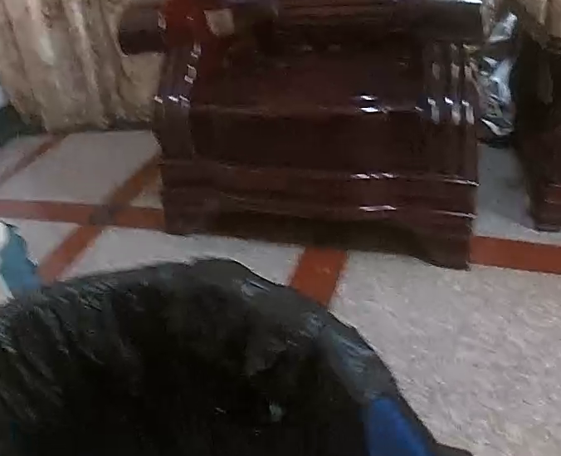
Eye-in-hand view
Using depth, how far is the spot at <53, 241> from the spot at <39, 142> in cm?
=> 103.2 cm
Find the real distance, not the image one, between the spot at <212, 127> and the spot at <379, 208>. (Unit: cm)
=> 42.3 cm
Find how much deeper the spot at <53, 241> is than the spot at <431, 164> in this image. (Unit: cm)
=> 37.6 cm
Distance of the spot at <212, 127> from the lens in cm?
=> 116.3 cm
